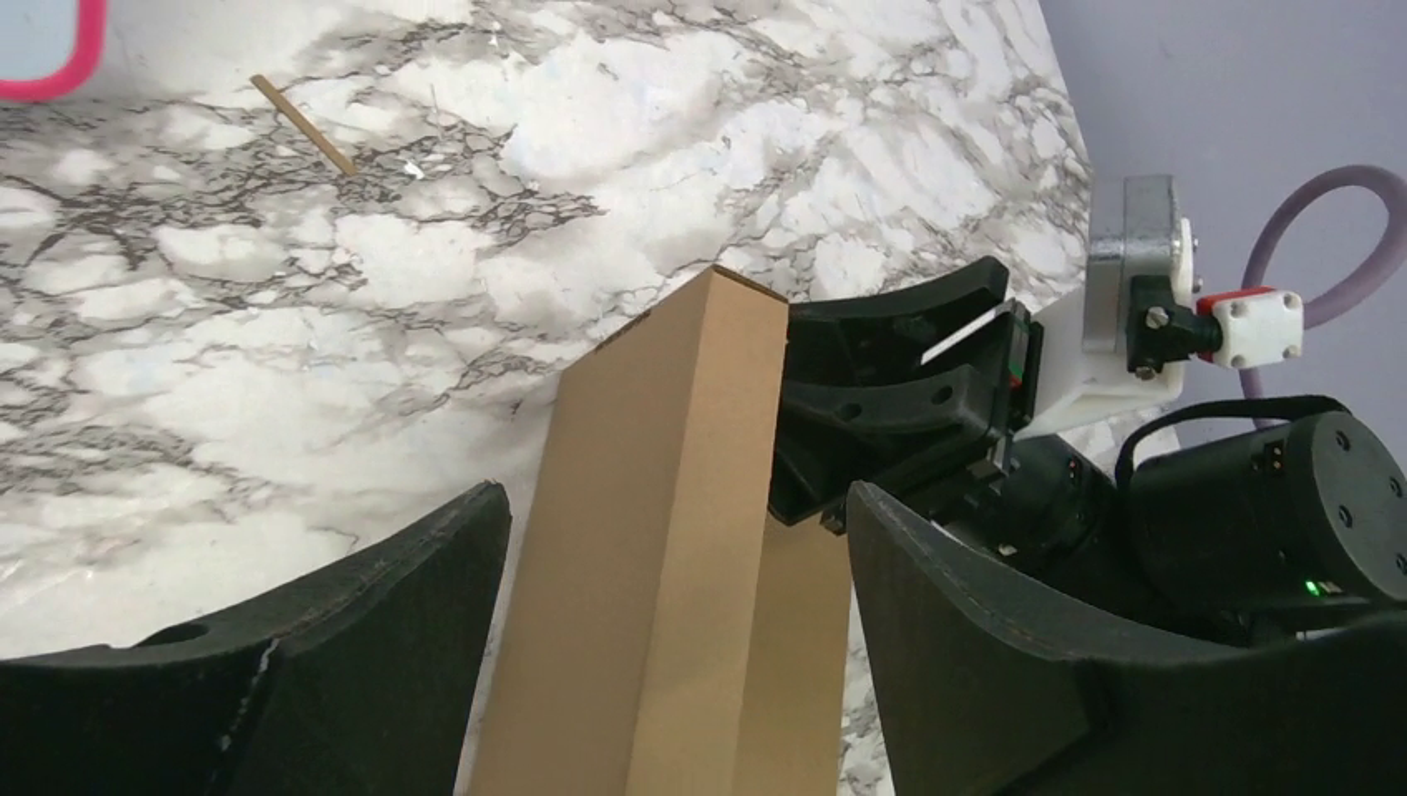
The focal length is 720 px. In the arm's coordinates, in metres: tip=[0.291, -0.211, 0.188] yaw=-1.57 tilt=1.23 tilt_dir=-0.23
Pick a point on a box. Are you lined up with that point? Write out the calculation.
Box: at (671, 667)
Going straight down, the gripper lands at: (448, 557)
Error right in the image: about 0.025 m
Error up in the image: about -0.036 m
Image right, in the arm's axes = (cos(yaw), sin(yaw)) = (cos(-1.57), sin(-1.57)) = (0.001, -1.000)
Image up, in the arm's axes = (-sin(yaw), cos(yaw)) = (1.000, 0.001)
Move = error right * image right + error up * image up = 0.025 * (0.001, -1.000) + (-0.036) * (1.000, 0.001) = (-0.036, -0.025) m
Goal = tip + move = (0.291, -0.211) + (-0.036, -0.025) = (0.255, -0.236) m
Distance to move = sqrt((-0.036)^2 + (-0.025)^2) = 0.044 m
Lined up (within 0.02 m)? 0.044 >= 0.02, so no
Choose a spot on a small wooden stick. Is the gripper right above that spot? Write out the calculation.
Small wooden stick: at (271, 92)
Going straight down, the gripper lands at: (448, 557)
Error right in the image: about -0.090 m
Error up in the image: about 0.178 m
Image right, in the arm's axes = (cos(yaw), sin(yaw)) = (cos(-1.57), sin(-1.57)) = (0.001, -1.000)
Image up, in the arm's axes = (-sin(yaw), cos(yaw)) = (1.000, 0.001)
Move = error right * image right + error up * image up = -0.090 * (0.001, -1.000) + 0.178 * (1.000, 0.001) = (0.178, 0.090) m
Goal = tip + move = (0.291, -0.211) + (0.178, 0.090) = (0.469, -0.121) m
Distance to move = sqrt(0.178^2 + 0.090^2) = 0.199 m
Lined up (within 0.02 m)? 0.199 >= 0.02, so no
